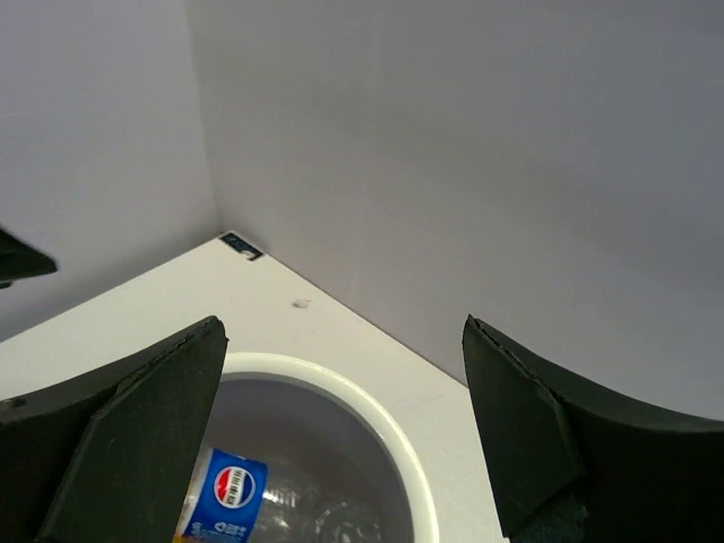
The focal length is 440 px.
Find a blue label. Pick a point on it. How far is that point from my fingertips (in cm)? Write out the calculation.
Where the fingertips would meet: at (343, 327), depth: about 14.9 cm
Blue label: at (230, 497), depth: about 29.1 cm
Ahead = object depth - fingertip depth = 29.1 - 14.9 = 14.2 cm
Right of the fingertips: about -8.1 cm
Down from the fingertips: about 12.8 cm
Total distance = sqrt(ahead^2 + right^2 + down^2) = sqrt(14.2^2 + (-8.1)^2 + 12.8^2) = 20.8 cm
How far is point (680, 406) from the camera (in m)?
0.467
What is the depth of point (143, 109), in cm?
72.2
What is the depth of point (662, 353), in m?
0.455
